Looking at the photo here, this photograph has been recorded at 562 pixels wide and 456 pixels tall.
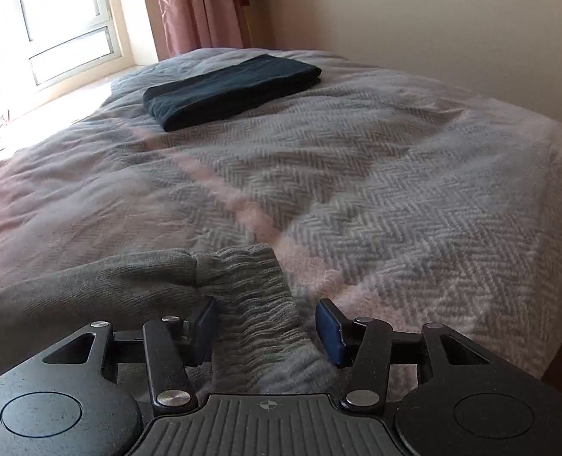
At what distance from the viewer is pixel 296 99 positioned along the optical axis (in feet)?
1.672

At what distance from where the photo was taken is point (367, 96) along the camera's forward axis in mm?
470

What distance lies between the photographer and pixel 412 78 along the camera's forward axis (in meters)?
0.529

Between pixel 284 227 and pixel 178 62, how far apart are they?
1.046 m

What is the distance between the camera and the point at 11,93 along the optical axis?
5.249 feet

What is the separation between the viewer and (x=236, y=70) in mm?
655

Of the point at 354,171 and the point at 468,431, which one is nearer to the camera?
the point at 468,431

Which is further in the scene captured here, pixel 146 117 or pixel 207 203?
pixel 146 117

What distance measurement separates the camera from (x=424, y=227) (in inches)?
8.45

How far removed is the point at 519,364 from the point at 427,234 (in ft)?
0.360

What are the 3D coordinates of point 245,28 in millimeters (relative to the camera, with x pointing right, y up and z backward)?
(-216, 1275, -1769)

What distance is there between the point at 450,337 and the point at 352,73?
2.083 feet

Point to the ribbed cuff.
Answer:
(256, 301)

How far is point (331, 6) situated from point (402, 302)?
1788 millimetres

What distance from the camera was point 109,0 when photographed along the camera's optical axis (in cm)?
179.9

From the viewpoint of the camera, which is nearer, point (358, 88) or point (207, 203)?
point (207, 203)

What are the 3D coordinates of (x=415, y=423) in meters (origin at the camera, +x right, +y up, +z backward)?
(0.025, -0.036, -0.048)

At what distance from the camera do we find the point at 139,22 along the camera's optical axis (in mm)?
1678
